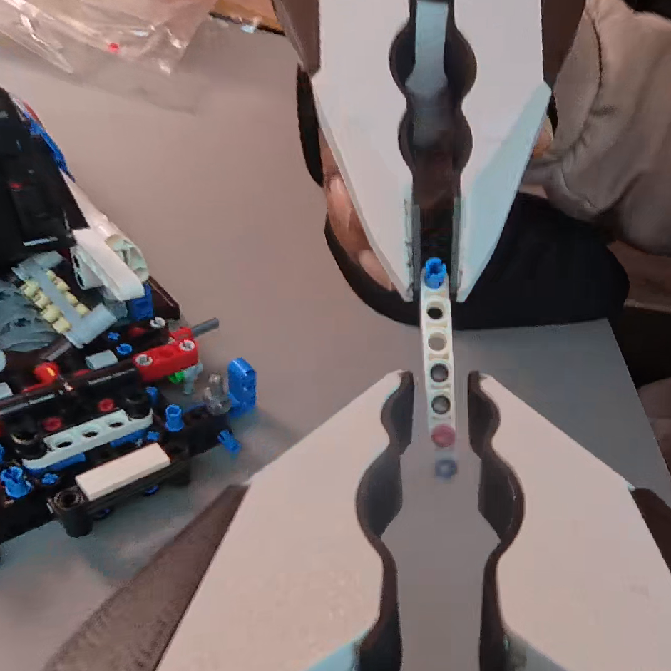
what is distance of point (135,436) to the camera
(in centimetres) That's 21.1 centimetres.
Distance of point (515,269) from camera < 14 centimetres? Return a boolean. false
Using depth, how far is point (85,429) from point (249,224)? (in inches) Approximately 7.1 inches.
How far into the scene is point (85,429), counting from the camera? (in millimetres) That's 204 millimetres.
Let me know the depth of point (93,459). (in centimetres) 19.9 centimetres.
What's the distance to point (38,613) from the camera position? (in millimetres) Looks like 174 millimetres.
